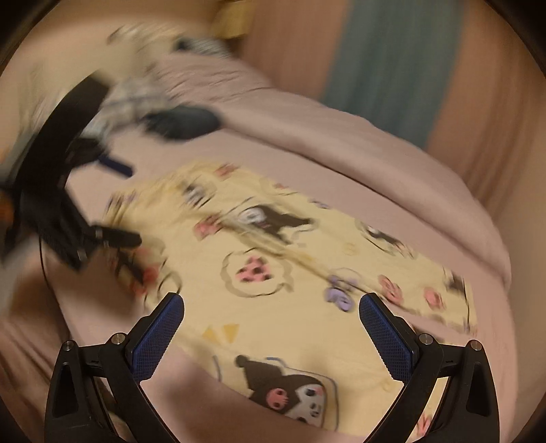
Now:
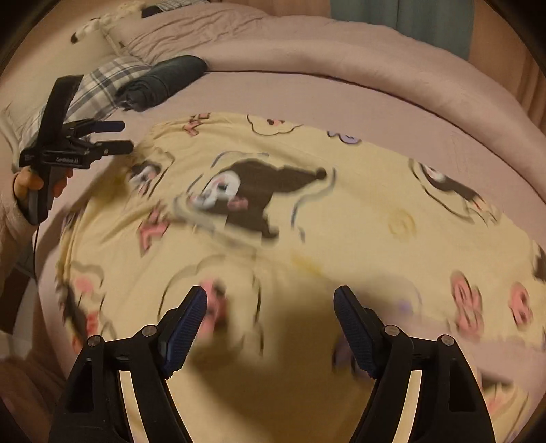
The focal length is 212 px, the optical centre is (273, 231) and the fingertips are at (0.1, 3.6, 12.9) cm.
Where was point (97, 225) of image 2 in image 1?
[152, 214]
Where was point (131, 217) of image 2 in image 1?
[185, 217]
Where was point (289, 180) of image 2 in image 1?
[291, 220]
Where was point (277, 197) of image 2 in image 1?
[287, 227]
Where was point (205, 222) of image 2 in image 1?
[251, 230]
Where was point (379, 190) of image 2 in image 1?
[338, 232]
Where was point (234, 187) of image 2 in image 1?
[263, 216]
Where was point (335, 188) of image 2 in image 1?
[315, 228]
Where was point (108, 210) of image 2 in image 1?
[161, 207]
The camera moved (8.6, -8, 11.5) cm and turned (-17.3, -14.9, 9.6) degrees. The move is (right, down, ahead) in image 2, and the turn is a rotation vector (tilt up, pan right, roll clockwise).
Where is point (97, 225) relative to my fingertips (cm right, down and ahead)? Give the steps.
Same point in image 1: (152, 214)
Lens distortion: too large to triangulate
Estimated depth ≈ 17.8 cm
Right of the camera ≈ -19.9 cm
Down from the camera ≈ -0.7 cm
Offset = (right, down, depth) - fingertips = (-19.9, -0.7, 17.8) - (0.1, 3.6, 12.9) = (-20.0, -4.3, 4.9) cm
Between the fingers? no
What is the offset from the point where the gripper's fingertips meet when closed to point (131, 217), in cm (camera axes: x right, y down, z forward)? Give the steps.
Same point in image 1: (185, 217)
Lens distortion: too large to triangulate
Estimated depth ≈ 17.5 cm
Right of the camera ≈ -14.0 cm
Down from the camera ≈ -1.4 cm
Offset = (right, down, depth) - fingertips = (-14.0, -1.4, 17.5) - (0.1, 3.6, 12.9) = (-14.1, -5.0, 4.6) cm
Between the fingers? no
